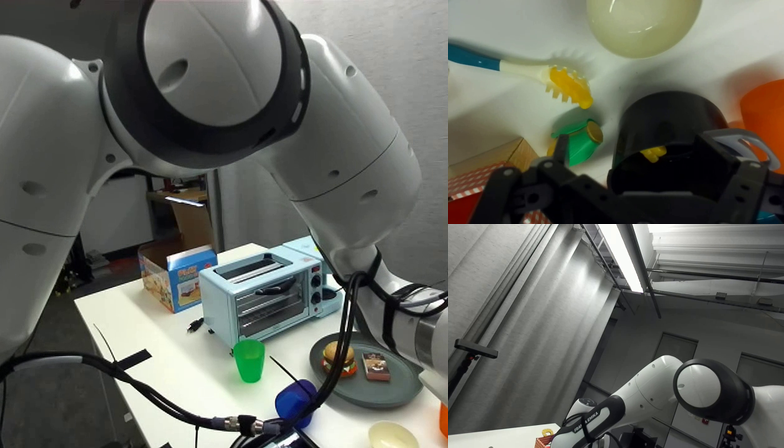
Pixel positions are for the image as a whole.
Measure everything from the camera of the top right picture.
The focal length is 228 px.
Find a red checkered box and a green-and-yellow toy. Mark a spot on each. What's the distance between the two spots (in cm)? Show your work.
Red checkered box: at (479, 174), depth ≈ 23.2 cm
Green-and-yellow toy: at (583, 143), depth ≈ 24.4 cm
Offset in the image plane ≈ 11.0 cm
Depth offset = 24.4 - 23.2 = 1.2 cm
Total distance = sqrt(offset in the image plane^2 + depth offset^2) = sqrt(11.0^2 + 1.2^2) = 11.1 cm
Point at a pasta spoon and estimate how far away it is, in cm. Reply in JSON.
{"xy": [522, 68], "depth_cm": 23.5}
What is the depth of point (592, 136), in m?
0.245
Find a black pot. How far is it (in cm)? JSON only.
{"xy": [672, 118], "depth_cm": 19.4}
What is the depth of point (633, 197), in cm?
9.4
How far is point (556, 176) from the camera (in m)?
0.106
